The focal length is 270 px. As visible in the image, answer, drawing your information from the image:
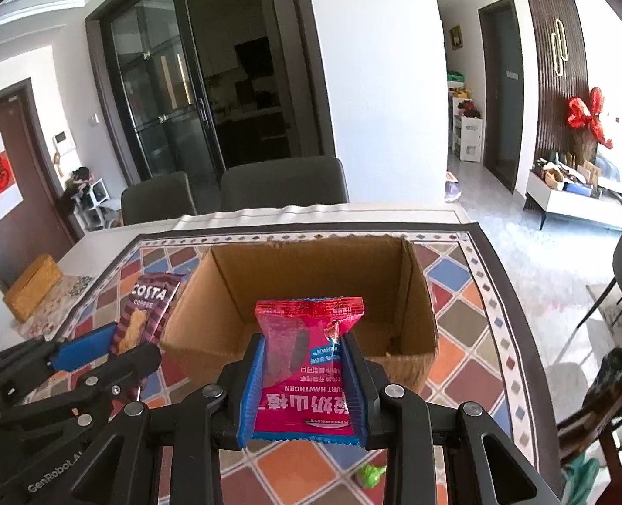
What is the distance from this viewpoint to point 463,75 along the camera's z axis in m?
2.714

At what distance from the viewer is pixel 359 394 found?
2.96 inches

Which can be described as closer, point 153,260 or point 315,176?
point 153,260

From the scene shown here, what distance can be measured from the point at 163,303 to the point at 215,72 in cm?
385.9

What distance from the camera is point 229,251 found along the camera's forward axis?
30.7 cm

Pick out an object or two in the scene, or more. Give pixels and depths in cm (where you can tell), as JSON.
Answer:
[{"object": "yellow box", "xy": [33, 286]}, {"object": "Costa packet", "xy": [146, 312], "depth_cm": 13.9}, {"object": "red hawthorn snack packet", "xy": [299, 386], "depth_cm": 9.9}, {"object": "small green wrapper", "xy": [371, 476], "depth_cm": 18.5}]

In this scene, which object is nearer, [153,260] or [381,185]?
[153,260]

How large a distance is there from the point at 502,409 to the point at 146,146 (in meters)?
2.195

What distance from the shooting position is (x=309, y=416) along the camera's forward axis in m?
0.093

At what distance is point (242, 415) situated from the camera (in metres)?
0.066

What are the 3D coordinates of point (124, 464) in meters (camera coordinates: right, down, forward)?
(-0.046, 0.051, 0.038)

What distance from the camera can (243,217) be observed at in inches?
27.76

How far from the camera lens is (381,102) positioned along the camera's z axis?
3.705ft

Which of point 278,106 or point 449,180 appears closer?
point 449,180

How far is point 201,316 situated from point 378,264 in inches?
8.10

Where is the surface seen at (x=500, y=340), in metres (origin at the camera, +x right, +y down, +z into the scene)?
(0.273, 0.121, 0.299)

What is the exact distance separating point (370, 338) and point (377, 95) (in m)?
1.191

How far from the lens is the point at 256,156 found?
3.281 m
